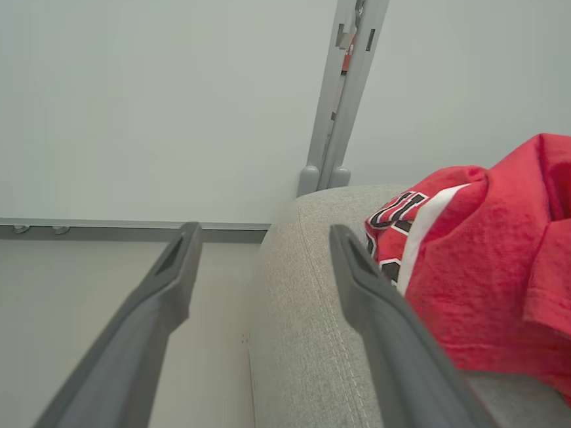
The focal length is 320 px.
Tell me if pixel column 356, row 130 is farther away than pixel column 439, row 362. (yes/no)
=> yes
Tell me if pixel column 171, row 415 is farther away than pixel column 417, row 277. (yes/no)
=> yes
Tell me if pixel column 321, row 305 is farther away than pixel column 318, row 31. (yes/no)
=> no
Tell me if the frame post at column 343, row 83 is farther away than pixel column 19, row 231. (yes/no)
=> no
